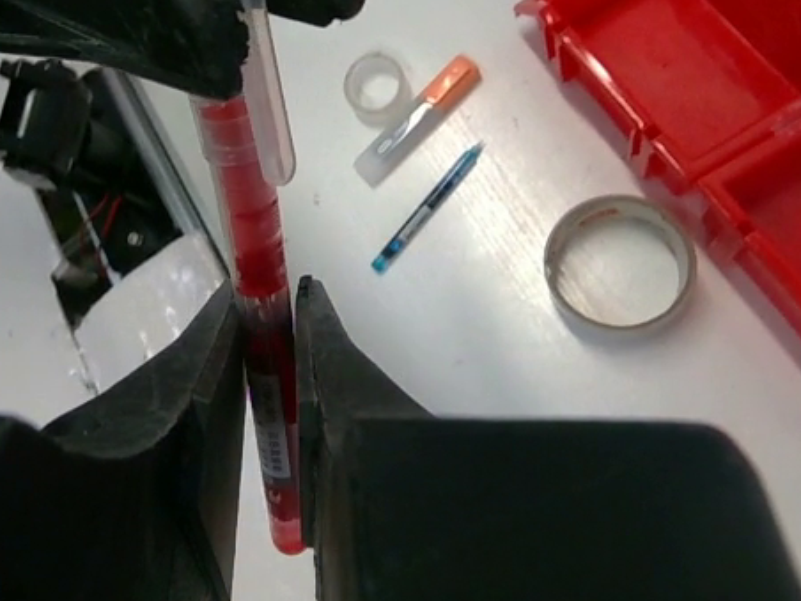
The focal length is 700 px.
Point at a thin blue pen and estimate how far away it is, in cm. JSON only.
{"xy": [468, 160], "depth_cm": 50.8}
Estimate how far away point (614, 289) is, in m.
0.450
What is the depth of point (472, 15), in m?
0.541
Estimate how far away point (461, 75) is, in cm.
51.4
